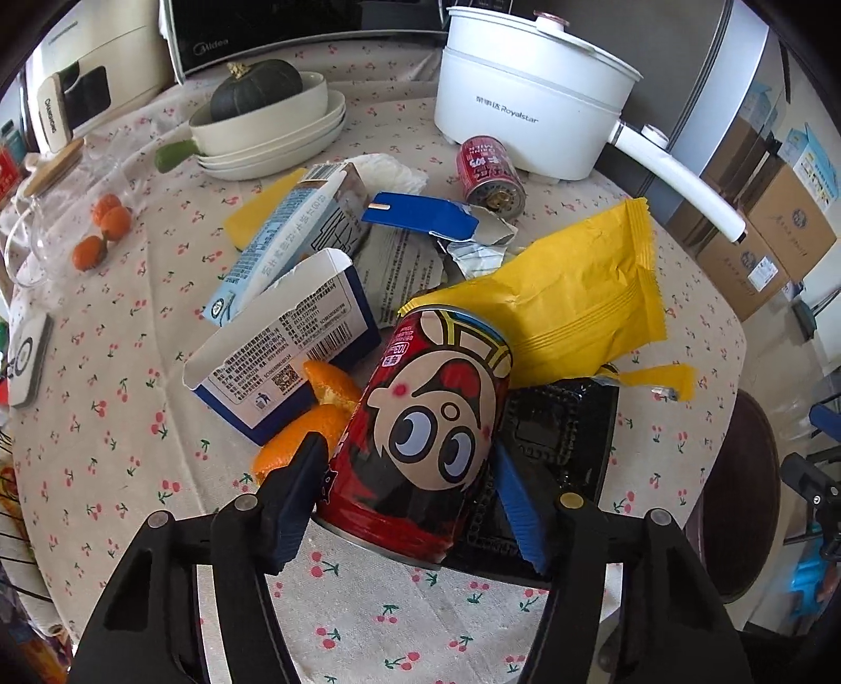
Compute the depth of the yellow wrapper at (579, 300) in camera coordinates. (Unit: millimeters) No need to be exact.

112

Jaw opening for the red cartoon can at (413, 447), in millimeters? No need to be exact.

44

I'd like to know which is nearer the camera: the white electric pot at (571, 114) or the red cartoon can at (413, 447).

red cartoon can

